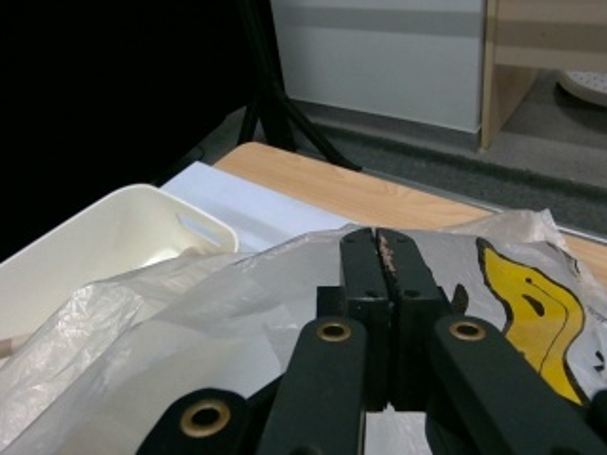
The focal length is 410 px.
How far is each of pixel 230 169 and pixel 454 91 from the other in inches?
42.47

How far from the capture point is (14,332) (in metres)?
0.41

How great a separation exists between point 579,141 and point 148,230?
1492mm

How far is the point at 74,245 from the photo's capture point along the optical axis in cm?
43.1

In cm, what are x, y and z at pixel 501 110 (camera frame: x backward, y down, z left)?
(-148.1, -43.5, -73.8)

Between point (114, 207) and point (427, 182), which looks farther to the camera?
point (427, 182)

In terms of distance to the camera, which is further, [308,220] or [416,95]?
[416,95]

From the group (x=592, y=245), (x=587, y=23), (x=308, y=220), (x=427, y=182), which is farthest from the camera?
(x=427, y=182)

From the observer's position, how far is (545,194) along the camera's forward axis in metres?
1.25

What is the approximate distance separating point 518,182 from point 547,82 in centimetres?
68.8

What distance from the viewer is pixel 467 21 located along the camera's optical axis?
1.23 metres

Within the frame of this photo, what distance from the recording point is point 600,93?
1.41 meters

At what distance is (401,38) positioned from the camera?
141.1 centimetres

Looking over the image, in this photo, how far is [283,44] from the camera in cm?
178.4

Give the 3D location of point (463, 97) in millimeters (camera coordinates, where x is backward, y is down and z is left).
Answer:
(-1401, -455, -561)

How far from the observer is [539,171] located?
4.321ft

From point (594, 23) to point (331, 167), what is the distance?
98.1 cm

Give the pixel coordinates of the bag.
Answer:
(217, 313)

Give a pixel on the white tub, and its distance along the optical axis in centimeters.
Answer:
(74, 256), 43.4 centimeters
